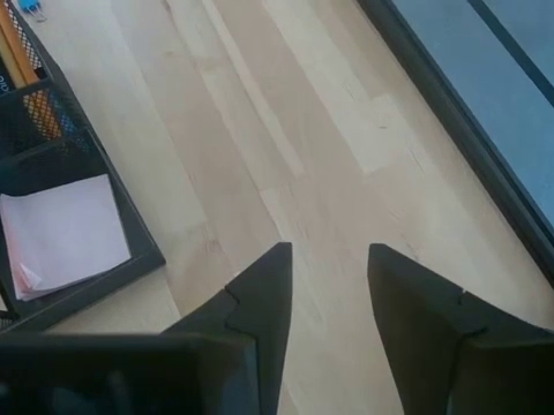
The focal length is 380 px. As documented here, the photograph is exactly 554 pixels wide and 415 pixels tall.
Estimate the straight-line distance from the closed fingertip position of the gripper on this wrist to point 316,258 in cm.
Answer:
18.6

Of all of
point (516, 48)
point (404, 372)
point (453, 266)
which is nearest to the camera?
point (404, 372)

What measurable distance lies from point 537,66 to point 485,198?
4.956ft

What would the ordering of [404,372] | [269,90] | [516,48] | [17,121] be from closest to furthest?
[404,372]
[17,121]
[269,90]
[516,48]

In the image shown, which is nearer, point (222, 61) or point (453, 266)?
point (453, 266)

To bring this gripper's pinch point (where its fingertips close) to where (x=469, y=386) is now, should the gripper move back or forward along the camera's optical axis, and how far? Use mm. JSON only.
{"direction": "back", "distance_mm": 54}

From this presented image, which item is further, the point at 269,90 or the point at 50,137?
the point at 269,90

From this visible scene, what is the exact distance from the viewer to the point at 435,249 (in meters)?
0.30

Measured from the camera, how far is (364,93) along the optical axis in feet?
1.14

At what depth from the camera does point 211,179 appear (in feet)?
1.01

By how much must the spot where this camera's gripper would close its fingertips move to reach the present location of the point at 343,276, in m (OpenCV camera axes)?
(0.035, 0.035, 0.180)

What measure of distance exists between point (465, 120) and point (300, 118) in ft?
0.48

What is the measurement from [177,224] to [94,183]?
2.62 inches

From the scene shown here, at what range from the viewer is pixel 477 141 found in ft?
1.05

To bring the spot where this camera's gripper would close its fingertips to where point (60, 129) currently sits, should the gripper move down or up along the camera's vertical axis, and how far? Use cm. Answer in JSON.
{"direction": "up", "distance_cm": 7.1}

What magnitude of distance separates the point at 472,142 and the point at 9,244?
36.5 centimetres

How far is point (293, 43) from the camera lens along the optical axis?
36.0cm

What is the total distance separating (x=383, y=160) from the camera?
325 mm

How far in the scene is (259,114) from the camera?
0.33 m

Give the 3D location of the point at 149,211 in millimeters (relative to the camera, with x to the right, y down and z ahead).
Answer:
(-97, 3, 294)

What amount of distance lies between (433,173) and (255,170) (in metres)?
0.16

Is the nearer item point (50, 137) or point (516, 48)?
point (50, 137)

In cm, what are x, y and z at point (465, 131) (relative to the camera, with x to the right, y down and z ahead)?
(16.7, -6.7, 32.4)

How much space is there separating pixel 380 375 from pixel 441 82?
0.849 feet

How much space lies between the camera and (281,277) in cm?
8.5

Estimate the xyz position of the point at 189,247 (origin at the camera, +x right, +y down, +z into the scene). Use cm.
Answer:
(-6.5, 3.0, 28.8)

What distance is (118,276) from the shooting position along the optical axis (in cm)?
26.2
